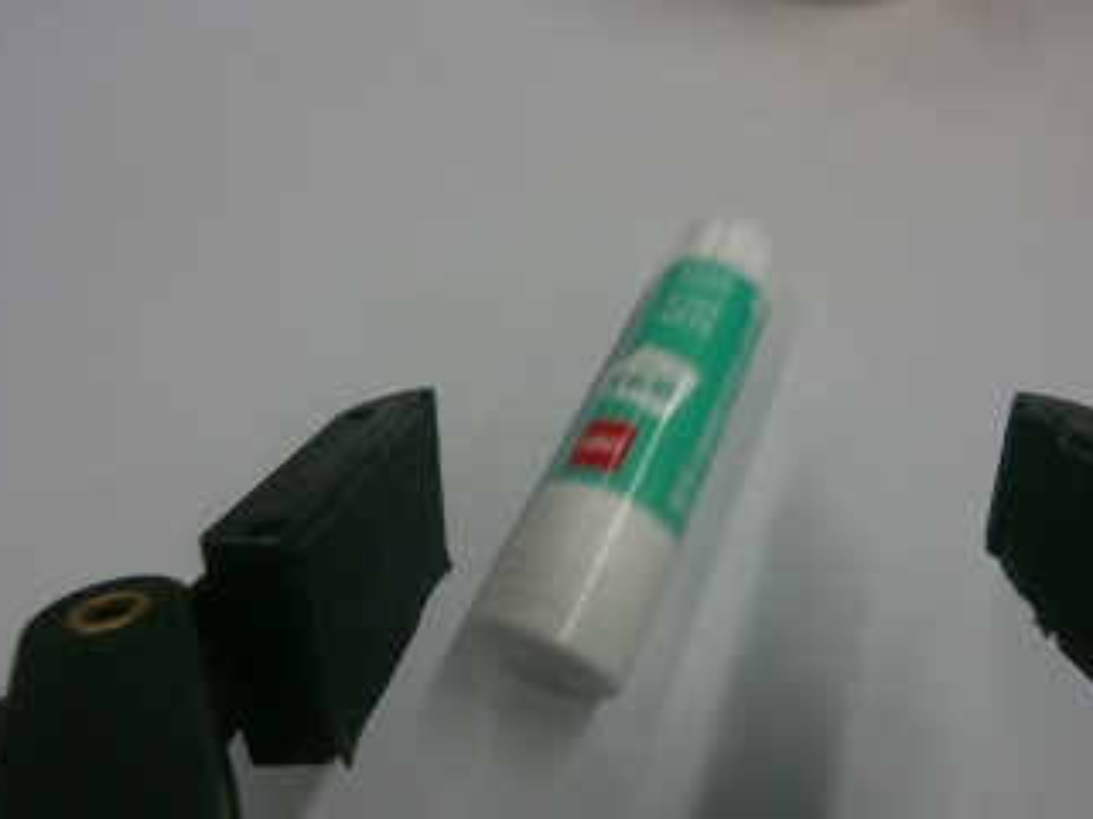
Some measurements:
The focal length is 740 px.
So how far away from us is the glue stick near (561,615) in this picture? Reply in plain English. The estimated depth of the glue stick near (561,615) from the camera is 108 millimetres.
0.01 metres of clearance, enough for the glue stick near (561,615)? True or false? false
